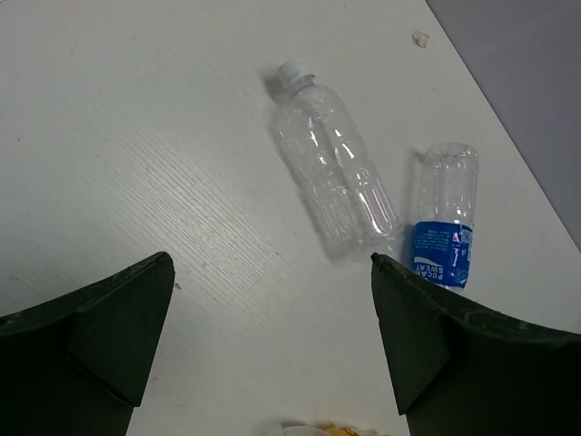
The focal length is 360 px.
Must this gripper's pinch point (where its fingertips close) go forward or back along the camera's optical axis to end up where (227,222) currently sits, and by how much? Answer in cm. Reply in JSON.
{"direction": "forward", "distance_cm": 18.9}

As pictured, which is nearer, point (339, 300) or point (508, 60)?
point (339, 300)

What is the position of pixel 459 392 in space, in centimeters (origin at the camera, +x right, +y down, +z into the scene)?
(3.7, 3.6, 7.4)

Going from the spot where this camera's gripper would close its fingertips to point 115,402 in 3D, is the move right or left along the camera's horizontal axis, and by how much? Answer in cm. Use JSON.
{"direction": "left", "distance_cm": 4.2}

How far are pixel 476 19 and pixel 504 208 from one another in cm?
26.7

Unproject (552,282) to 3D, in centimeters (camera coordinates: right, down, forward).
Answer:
(44.3, 10.0, 58.1)

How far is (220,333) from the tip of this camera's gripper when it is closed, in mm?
206

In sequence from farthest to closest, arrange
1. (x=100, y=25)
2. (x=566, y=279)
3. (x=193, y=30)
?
(x=566, y=279), (x=193, y=30), (x=100, y=25)

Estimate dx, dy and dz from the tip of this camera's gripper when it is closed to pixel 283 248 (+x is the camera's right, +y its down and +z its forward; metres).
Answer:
(0.005, 0.011, 0.214)

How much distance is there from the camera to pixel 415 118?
1.505 ft

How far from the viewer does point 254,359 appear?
13.46 inches

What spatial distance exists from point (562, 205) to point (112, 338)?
2.312 feet

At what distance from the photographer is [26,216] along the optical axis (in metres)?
0.268

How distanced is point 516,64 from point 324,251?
0.369 m

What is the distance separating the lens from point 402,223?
439mm

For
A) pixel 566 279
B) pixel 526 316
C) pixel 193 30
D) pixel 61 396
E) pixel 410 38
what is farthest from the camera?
pixel 566 279

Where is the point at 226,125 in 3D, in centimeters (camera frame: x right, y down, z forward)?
(-5.5, -9.2, 34.4)

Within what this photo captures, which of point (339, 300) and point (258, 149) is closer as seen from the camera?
point (258, 149)

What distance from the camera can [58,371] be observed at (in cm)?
7.5

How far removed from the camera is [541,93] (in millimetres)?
477

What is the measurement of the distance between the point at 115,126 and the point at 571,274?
0.730m

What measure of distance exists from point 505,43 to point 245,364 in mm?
506

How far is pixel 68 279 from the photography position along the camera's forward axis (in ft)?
0.910

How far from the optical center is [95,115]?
293mm

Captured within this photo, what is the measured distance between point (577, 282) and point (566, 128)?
0.961ft

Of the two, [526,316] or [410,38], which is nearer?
[410,38]

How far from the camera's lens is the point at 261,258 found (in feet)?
1.154
